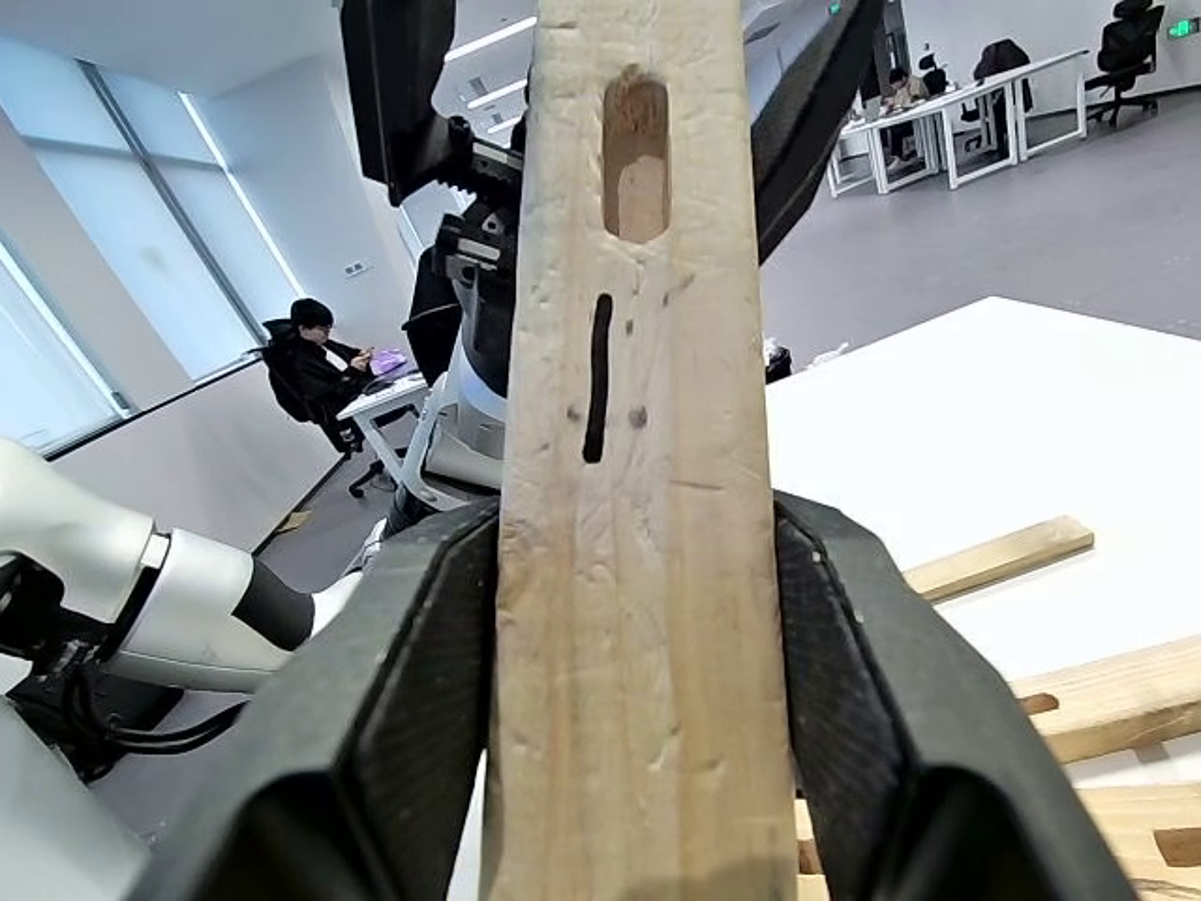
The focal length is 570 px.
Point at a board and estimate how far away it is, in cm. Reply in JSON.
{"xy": [640, 768], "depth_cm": 7.2}
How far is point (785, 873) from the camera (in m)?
0.069
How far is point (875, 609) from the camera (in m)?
0.061
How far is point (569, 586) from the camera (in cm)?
7.8
